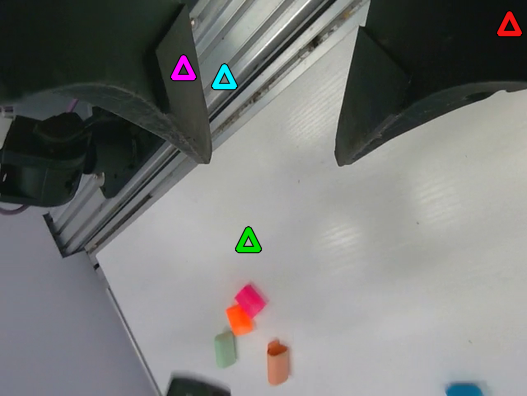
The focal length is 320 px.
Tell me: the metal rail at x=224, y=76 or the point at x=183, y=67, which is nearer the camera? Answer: point at x=183, y=67
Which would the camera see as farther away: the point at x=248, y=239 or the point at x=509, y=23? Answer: point at x=248, y=239
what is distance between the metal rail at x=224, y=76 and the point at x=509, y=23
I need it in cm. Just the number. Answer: 30.1
